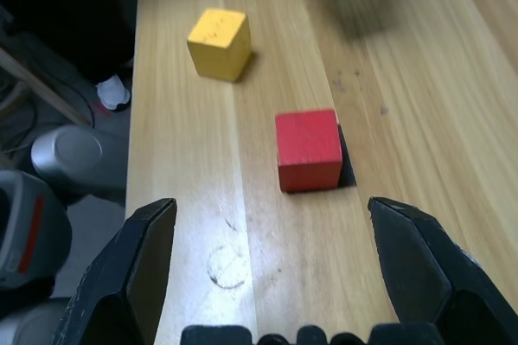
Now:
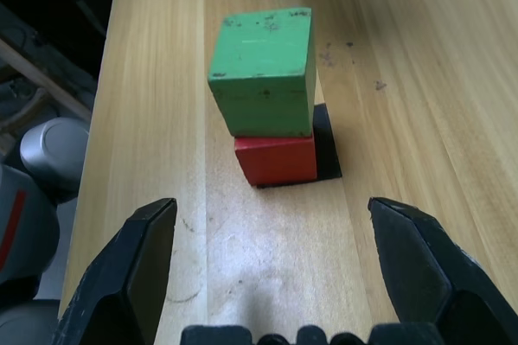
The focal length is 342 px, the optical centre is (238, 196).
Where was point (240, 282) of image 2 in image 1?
[279, 271]
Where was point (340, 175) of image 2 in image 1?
[355, 184]
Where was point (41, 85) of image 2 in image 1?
[20, 78]
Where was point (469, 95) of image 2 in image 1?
[453, 122]
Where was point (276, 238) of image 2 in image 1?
[306, 235]
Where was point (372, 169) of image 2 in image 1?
[380, 179]
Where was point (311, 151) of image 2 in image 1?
[339, 167]
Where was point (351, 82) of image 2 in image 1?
[360, 106]
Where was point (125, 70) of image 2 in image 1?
[157, 85]
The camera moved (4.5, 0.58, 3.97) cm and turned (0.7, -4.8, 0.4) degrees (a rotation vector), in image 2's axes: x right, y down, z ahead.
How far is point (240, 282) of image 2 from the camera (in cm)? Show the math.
Match in image 1: (279, 271)
Lens distortion: small
Corrected for the turn = (279, 271) rotated by (-0.7, 4.8, -0.4) degrees = (309, 276)
Shift in x = 309 - 240 = 69 px
Pixels from centre = 309 - 238 = 71 px
Depth = (focal length * move right - pixels from centre * move ahead) / shift = (342 * 4.5 - 71 * 3.97) / 69 = (1539 - 281.87) / 69 = 1257.13 / 69 = 18.2 cm
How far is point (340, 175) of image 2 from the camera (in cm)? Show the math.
Match in image 1: (355, 184)
Lens distortion: small
Corrected for the turn = (355, 184) rotated by (-0.7, 4.8, -0.4) degrees = (388, 187)
Shift in x = 388 - 340 = 48 px
Pixels from centre = 388 - 238 = 150 px
Depth = (focal length * move right - pixels from centre * move ahead) / shift = (342 * 4.5 - 150 * 3.97) / 48 = (1539 - 595.5) / 48 = 943.5 / 48 = 19.7 cm
